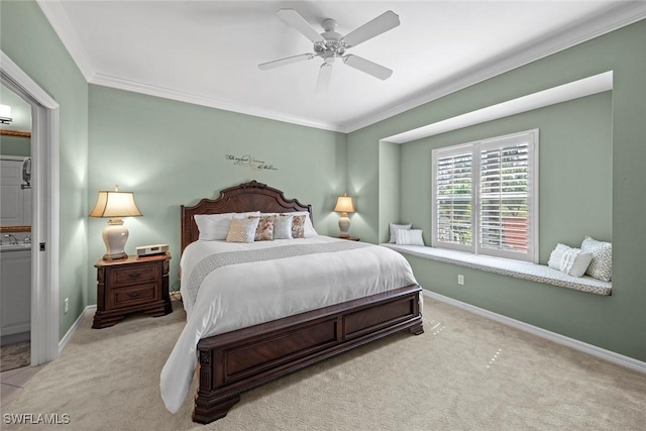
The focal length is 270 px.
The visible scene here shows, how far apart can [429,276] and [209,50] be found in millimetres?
3821

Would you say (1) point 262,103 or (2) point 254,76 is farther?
(1) point 262,103

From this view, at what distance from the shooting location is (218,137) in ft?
13.1

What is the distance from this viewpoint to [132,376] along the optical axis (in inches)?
78.8

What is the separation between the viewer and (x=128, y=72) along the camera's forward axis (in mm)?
3121

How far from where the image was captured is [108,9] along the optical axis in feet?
7.02

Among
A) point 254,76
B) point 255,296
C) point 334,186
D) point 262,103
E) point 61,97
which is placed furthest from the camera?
point 334,186

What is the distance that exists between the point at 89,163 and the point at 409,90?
4.04m

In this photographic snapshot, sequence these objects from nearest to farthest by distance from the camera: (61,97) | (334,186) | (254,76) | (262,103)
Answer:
(61,97), (254,76), (262,103), (334,186)

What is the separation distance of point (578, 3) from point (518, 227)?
2.21 meters

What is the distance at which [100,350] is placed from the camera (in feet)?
7.72

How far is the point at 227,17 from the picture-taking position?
87.6 inches

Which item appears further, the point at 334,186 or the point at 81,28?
the point at 334,186

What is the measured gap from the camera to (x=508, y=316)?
9.70 ft

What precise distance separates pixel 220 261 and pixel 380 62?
256 centimetres

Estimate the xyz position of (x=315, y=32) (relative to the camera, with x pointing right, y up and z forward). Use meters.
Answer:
(-0.06, 1.40, 2.09)

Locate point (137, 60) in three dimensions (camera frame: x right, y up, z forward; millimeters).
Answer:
(-1953, 1639, 2869)

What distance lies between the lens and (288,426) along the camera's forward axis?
1571mm

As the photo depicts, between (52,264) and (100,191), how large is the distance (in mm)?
1309

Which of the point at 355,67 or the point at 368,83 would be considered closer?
the point at 355,67

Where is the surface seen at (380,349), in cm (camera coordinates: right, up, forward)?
(51, -119, 241)

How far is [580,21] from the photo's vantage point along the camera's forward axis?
7.41 feet

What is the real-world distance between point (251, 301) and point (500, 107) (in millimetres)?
3314
